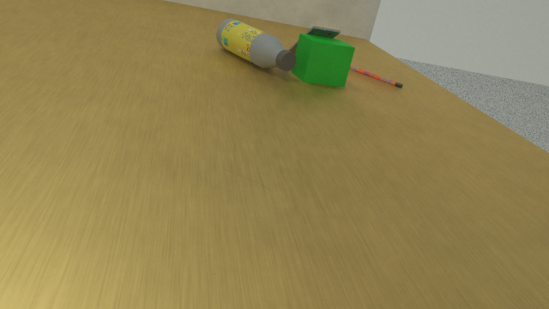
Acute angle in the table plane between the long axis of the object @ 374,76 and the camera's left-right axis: 41°
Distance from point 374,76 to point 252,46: 24.9 centimeters
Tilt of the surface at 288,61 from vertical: 0°
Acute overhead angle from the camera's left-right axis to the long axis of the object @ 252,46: 52°
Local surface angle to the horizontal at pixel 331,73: 90°
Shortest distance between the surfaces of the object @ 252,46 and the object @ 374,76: 18.0 centimeters
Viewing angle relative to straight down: 67°
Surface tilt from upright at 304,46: 0°
